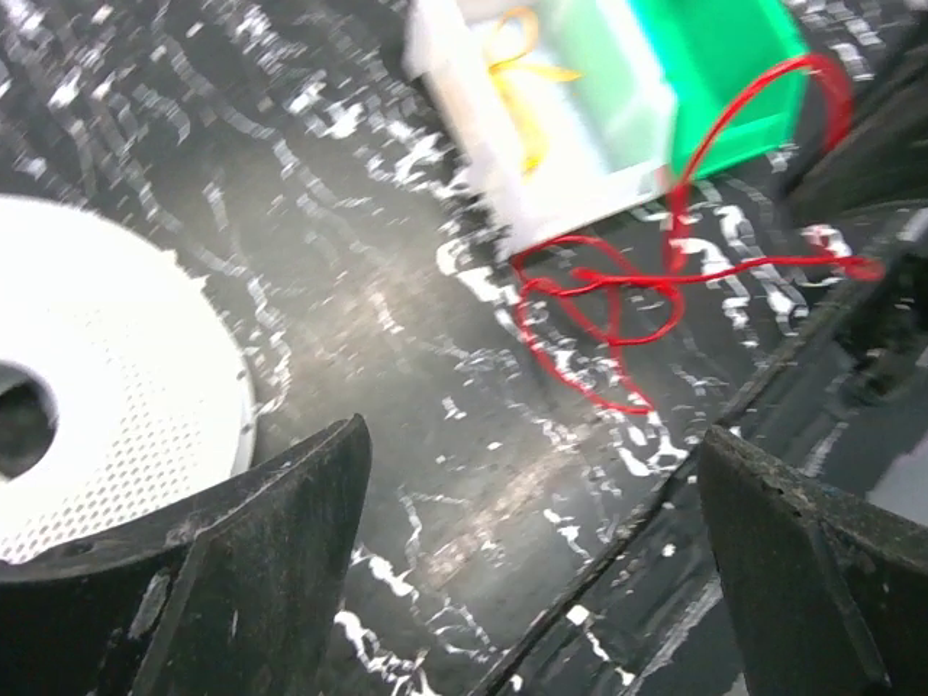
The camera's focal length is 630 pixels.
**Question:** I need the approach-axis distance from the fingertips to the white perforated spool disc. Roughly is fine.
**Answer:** 11 centimeters.

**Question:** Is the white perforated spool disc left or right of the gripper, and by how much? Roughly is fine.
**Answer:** Left: 20 centimeters.

